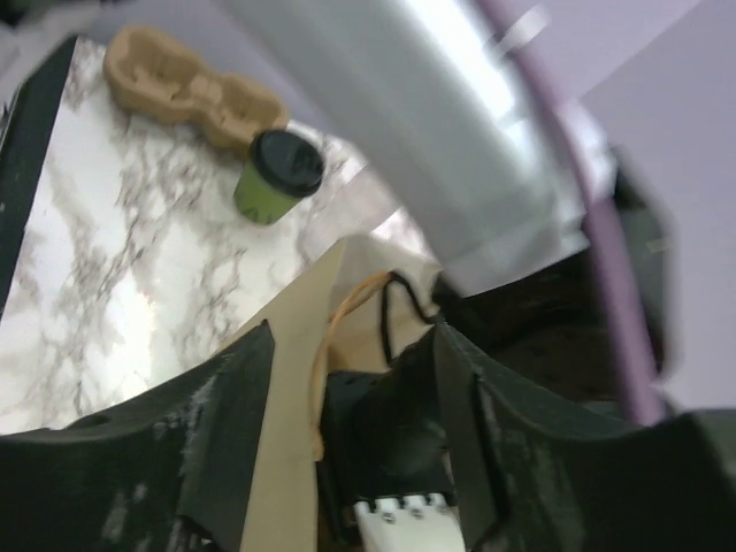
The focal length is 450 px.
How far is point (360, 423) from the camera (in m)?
0.261
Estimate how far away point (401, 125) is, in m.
0.141
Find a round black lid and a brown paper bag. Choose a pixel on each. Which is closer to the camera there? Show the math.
Round black lid: pixel (290, 163), depth ≈ 50.8 cm
Brown paper bag: pixel (284, 488), depth ≈ 25.6 cm
Comparison: 25.6 < 50.8
Answer: brown paper bag
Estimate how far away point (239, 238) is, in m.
0.567
